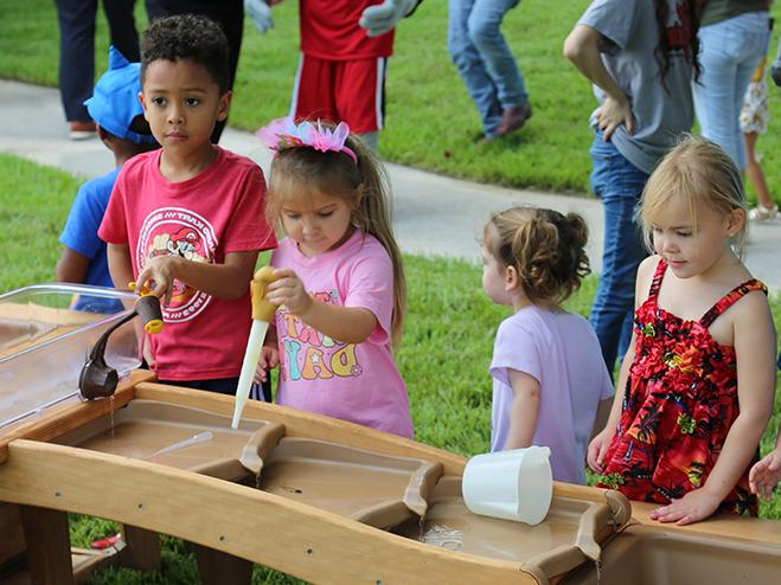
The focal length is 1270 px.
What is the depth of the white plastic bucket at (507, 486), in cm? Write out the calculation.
Edges: (461, 486), (553, 486)
Real span ≈ 18.1 cm
Apparent span = 553 - 461 = 92 px
Depth = focal length × real span / apparent span = 1270 × 18.1 / 92 = 249.9 cm
